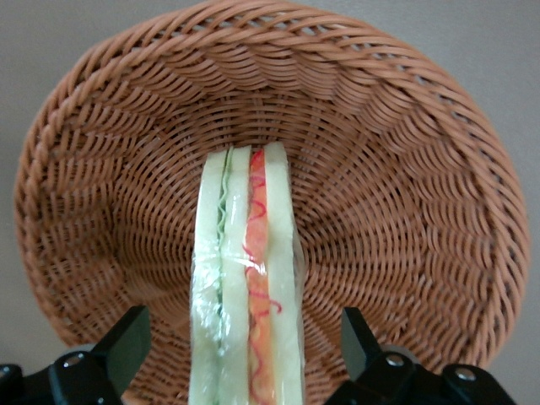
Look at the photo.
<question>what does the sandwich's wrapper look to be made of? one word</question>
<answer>Plastic</answer>
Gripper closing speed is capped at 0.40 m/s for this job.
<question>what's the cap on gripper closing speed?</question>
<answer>0.40 m/s</answer>
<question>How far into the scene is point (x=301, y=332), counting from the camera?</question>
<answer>Around 6.3 in</answer>
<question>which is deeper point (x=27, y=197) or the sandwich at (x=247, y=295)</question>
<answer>Point (x=27, y=197)</answer>
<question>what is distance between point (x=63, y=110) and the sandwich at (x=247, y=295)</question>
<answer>Around 5.1 in</answer>
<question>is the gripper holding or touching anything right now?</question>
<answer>No, nothing between the jaws</answer>
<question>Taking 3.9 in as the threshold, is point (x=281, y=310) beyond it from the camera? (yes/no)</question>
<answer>Yes</answer>
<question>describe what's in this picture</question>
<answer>A plastic-wrapped sandwich lies in a brown woven basket on a grey surface, with two black gripper fingers at the bottom of the view.</answer>
